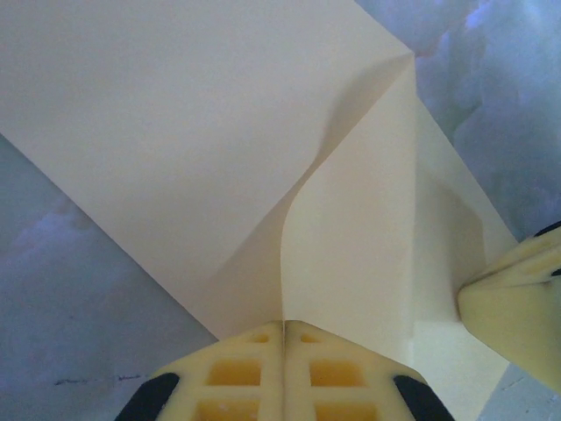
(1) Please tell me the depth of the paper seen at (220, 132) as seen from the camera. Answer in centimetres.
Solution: 9.2 cm.
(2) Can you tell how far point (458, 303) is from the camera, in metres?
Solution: 0.119 m.
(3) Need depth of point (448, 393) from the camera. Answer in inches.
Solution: 4.6 in.
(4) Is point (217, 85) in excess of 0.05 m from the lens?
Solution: Yes.
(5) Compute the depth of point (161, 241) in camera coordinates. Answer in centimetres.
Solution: 8.7 cm.
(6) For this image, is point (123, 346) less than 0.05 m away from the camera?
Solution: No.
